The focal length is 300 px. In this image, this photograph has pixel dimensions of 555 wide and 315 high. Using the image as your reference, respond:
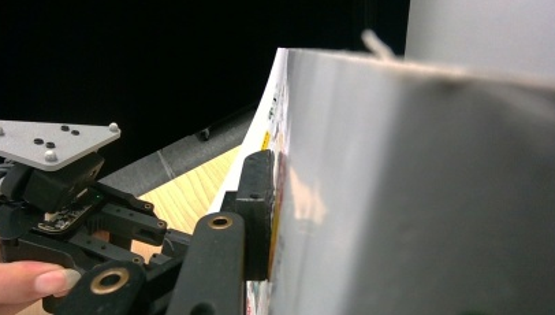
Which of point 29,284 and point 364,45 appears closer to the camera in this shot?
point 29,284

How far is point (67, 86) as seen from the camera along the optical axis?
3.428ft

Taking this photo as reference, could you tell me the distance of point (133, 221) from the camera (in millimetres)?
221

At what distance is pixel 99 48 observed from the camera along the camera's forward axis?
1.036 m

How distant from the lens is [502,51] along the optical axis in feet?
4.101

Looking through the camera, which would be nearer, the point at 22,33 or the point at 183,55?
the point at 22,33

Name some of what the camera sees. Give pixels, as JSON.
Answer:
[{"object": "magazine", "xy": [421, 197]}]

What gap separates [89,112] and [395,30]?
1.343 metres

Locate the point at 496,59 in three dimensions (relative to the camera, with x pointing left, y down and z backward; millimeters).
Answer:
(-947, -422, -1282)

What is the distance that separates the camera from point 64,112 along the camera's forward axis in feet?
3.551

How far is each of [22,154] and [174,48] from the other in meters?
1.148

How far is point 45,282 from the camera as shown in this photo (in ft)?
0.566

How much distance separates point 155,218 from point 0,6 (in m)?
1.060

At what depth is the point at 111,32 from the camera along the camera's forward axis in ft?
3.387

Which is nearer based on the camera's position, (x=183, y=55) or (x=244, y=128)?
(x=183, y=55)

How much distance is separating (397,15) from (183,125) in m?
1.084

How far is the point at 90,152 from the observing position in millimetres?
199

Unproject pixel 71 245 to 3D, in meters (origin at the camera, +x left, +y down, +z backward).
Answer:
(0.130, 0.056, -0.184)
